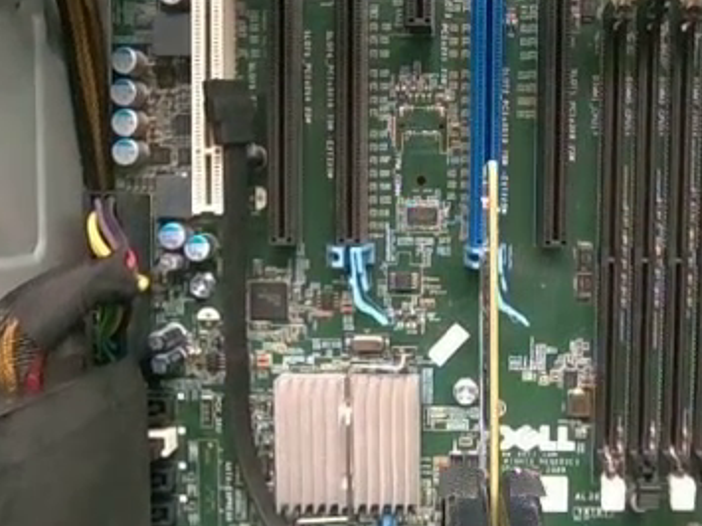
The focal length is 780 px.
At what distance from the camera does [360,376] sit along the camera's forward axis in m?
0.244

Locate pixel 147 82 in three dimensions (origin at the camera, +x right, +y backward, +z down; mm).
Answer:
(-62, -249, -56)

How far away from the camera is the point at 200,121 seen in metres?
0.233

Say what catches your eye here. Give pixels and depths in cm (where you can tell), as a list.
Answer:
- motherboard (408, 24): 22.7 cm
- ram (493, 364)
- silver heat sink (349, 439): 24.2 cm

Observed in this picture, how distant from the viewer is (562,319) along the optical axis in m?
0.238

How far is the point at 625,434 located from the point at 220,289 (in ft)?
0.433

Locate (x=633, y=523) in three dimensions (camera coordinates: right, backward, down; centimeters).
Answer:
(9.0, -24.0, 8.3)

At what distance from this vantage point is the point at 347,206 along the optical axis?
0.780 ft

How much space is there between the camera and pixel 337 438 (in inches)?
9.49

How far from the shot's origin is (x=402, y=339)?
0.245m

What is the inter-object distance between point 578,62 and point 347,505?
15.4cm

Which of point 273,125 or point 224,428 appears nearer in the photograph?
point 273,125

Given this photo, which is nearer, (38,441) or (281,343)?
(38,441)

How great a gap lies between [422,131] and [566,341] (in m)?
0.079

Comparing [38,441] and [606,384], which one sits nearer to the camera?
[38,441]

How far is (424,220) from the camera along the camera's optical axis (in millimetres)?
240

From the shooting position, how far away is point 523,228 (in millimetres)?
237

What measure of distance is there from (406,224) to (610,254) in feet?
0.208
